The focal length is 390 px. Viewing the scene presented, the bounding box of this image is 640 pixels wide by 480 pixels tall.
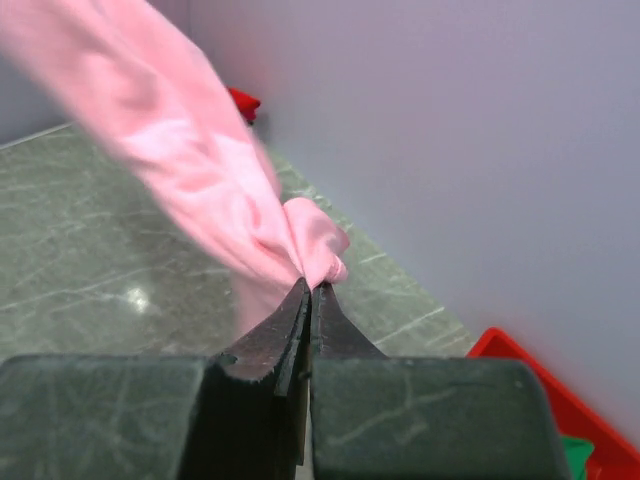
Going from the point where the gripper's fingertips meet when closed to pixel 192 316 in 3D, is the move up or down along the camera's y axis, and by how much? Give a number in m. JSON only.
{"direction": "down", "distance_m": 0.108}

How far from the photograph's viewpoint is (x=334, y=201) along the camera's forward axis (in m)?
0.824

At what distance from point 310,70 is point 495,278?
0.471 meters

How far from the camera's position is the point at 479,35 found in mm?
464

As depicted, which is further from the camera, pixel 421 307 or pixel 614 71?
pixel 421 307

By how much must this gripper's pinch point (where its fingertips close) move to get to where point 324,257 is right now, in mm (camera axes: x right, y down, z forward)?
(4, -12, -15)

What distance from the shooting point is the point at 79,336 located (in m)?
0.584

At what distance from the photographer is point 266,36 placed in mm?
724

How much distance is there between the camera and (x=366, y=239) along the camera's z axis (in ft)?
2.592

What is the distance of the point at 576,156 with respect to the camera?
45.3 cm

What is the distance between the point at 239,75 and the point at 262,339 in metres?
0.863

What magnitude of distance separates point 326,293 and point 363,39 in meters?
0.556

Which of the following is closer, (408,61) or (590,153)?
(590,153)

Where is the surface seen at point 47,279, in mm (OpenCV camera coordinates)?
(-447, 66, 621)

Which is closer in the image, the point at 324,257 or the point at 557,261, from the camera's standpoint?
the point at 324,257

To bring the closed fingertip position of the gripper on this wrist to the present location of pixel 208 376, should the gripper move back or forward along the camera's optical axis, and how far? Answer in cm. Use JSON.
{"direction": "back", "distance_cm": 11.5}

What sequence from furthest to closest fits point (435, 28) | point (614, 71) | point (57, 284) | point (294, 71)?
point (294, 71)
point (57, 284)
point (435, 28)
point (614, 71)

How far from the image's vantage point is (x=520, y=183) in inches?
20.39

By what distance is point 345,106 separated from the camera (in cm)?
67.1

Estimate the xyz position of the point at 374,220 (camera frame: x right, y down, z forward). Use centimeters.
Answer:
(9.1, -3.4, 76.4)

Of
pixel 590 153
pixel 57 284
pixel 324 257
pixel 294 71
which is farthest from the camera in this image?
pixel 294 71

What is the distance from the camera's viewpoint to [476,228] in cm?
60.2

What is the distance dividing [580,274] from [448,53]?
33.9cm

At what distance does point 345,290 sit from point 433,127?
1.046 feet

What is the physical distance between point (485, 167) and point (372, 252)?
0.295 m

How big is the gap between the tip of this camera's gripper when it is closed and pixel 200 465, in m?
0.116

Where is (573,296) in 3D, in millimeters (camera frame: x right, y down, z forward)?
(342, 81, 542)
